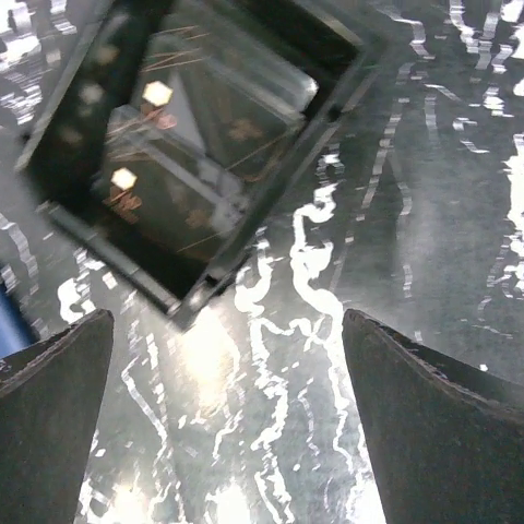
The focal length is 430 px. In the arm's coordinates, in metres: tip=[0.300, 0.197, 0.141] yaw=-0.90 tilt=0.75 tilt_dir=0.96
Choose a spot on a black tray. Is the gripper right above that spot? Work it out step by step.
Black tray: at (320, 37)
Going straight down, the gripper lands at: (283, 265)
Gap right in the image ≈ 0.025 m
Gap up in the image ≈ 0.110 m
Image right, in the arm's axes = (cos(yaw), sin(yaw)) = (cos(-0.90), sin(-0.90)) = (0.622, -0.783)
Image up, in the arm's axes = (-sin(yaw), cos(yaw)) = (0.783, 0.622)
Move = gap right · image right + gap up · image up = 0.025 · (0.622, -0.783) + 0.110 · (0.783, 0.622) = (0.102, 0.049) m
Goal = tip + move = (0.300, 0.197) + (0.102, 0.049) = (0.402, 0.246) m
Distance to move = √(0.102² + 0.049²) = 0.113 m
Lined up (within 0.02 m)? 0.113 ≥ 0.02, so no
